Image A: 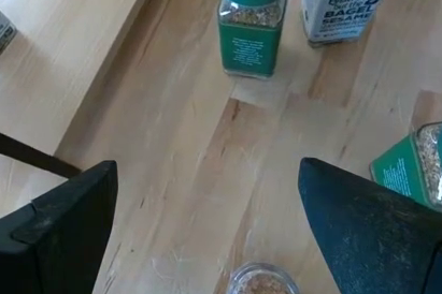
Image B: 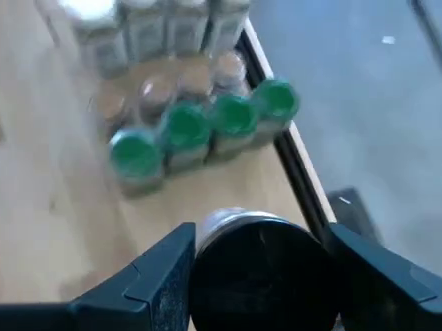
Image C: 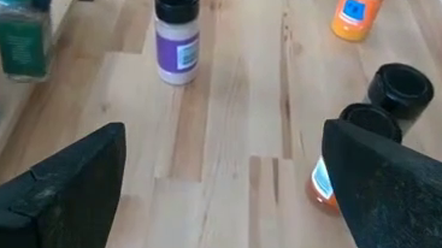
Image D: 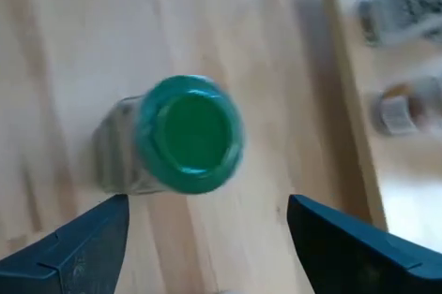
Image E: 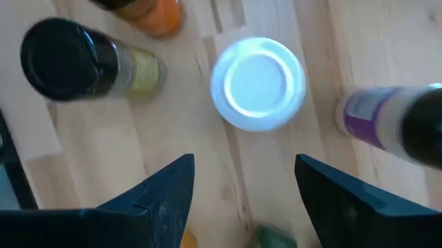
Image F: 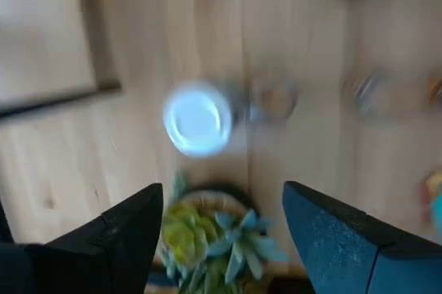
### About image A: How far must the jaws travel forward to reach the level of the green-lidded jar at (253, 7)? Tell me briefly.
115 millimetres.

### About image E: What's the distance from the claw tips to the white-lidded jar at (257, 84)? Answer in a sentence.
The gap is 38 millimetres.

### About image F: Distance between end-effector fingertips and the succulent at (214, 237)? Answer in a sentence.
The fingertips are 125 millimetres from the succulent at (214, 237).

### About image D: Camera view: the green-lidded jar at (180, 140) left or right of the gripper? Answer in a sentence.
I'm going with left.

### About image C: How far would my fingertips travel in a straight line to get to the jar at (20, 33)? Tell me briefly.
272 millimetres from the fingertips.

